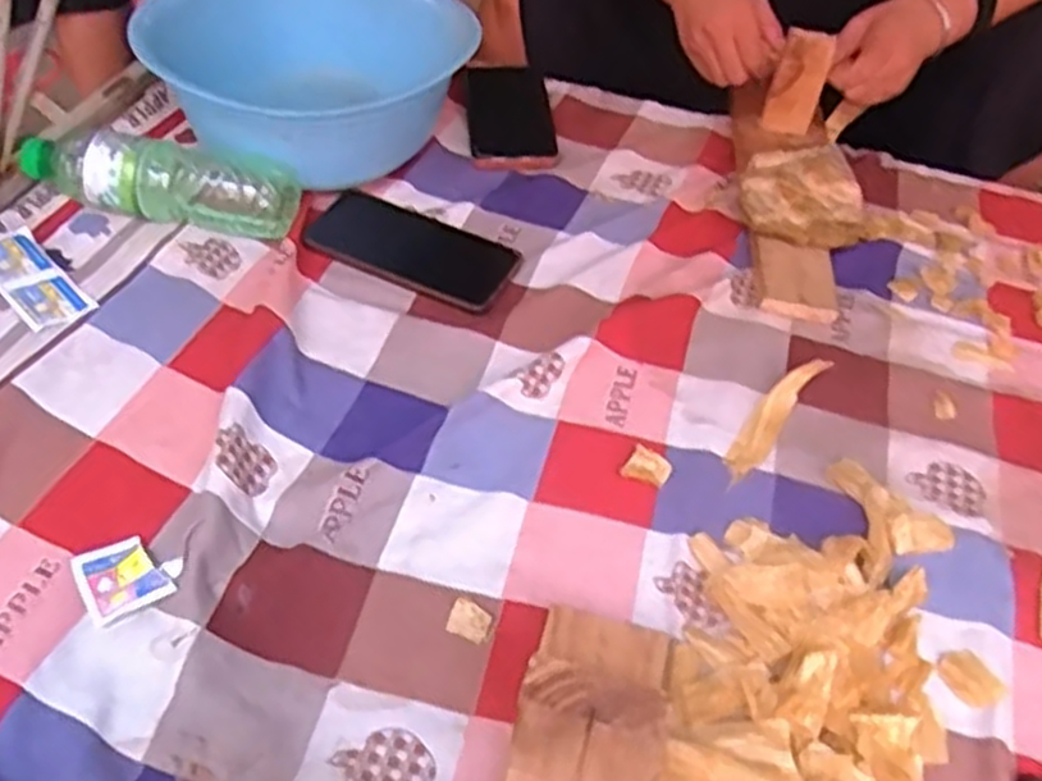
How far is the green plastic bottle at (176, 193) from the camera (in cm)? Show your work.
Edge pixels: (16, 153), (298, 207)
Actual size across the view ≈ 23.2 cm
Size in pixels = √((298 − 16)² + (207 − 153)²) = 287 px
Focal length ≈ 960 px
Depth = focal length × actual size ÷ size in pixels = 960 × 23.2 ÷ 287 = 77.6 cm
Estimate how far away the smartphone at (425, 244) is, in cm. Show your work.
Edge pixels: (317, 216), (503, 288)
Actual size across the view ≈ 16.3 cm
Size in pixels = √((503 − 317)² + (288 − 216)²) = 199 px
Depth = focal length × actual size ÷ size in pixels = 960 × 16.3 ÷ 199 = 78.6 cm
